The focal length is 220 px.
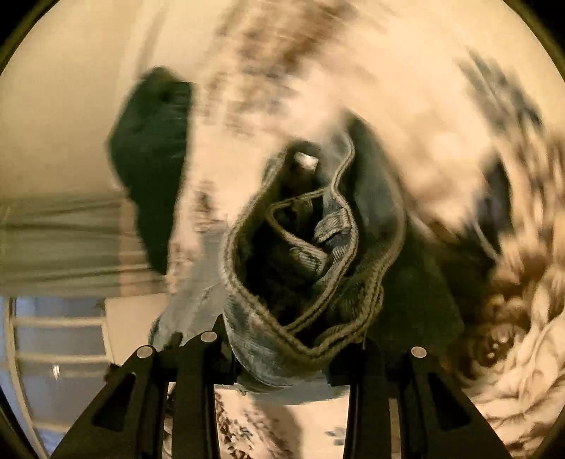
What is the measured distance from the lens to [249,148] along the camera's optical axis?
0.270 metres

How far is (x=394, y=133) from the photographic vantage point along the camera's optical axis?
4.64 inches

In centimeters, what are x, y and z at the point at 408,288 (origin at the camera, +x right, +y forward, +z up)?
(7.7, 11.1, -2.9)

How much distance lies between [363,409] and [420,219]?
0.361ft

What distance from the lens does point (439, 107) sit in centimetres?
8.8

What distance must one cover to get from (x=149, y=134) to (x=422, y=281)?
960 millimetres

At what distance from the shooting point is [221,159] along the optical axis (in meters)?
0.350

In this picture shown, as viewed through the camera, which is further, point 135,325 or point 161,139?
point 135,325

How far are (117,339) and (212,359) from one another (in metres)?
1.601

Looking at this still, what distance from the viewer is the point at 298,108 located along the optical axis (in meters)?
0.189

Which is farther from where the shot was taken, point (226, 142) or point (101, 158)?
point (101, 158)

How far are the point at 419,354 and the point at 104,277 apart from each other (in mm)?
1711

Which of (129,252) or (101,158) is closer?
(101,158)

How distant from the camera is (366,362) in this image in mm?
63

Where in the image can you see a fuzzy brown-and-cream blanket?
(519, 339)

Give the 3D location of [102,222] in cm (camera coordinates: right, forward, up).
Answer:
(-144.8, 132.5, 13.4)

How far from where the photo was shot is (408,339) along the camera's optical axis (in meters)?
0.102

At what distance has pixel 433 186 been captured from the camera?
0.103m
